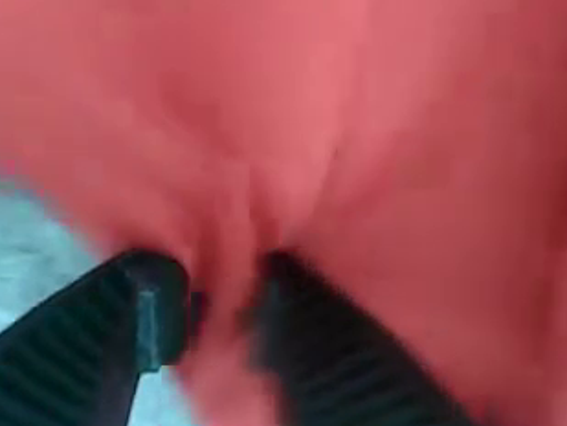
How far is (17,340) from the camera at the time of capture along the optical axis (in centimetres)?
10.1

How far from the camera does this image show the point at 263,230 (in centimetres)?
11.9

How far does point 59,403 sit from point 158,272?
1.00 inches

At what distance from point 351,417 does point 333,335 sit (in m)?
0.015

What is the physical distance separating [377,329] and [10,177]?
0.052 meters

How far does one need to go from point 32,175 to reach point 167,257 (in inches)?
0.89

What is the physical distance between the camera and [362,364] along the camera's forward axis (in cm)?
10.4

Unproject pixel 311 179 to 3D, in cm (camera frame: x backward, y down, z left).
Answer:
(-11.3, -0.5, -0.4)

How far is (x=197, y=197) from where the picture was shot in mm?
114

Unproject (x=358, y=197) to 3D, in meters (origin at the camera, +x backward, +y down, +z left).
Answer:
(-0.116, -0.002, -0.010)

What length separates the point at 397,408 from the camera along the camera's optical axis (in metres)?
0.097

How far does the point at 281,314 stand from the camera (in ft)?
0.371

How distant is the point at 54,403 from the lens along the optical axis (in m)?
0.094

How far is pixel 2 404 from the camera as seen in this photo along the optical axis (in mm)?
93
